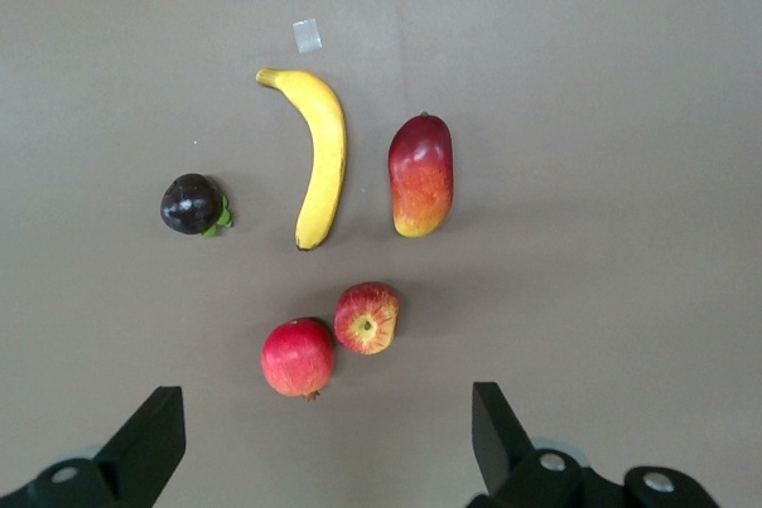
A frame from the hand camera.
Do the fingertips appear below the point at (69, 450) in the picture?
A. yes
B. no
B.
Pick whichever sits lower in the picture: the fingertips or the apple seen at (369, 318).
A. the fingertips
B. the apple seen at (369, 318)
A.
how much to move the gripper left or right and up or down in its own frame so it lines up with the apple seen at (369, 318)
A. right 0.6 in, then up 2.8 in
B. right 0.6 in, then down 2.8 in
B.
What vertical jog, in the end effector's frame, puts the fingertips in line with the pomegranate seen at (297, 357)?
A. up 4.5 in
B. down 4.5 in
B.
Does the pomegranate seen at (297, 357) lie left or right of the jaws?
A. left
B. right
A.
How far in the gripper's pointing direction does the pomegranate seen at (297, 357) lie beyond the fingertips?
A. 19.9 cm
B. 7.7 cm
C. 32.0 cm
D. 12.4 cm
C.
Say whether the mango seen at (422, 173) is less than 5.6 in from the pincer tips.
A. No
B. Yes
A.
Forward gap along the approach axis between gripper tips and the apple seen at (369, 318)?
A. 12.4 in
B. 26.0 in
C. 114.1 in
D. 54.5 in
A.
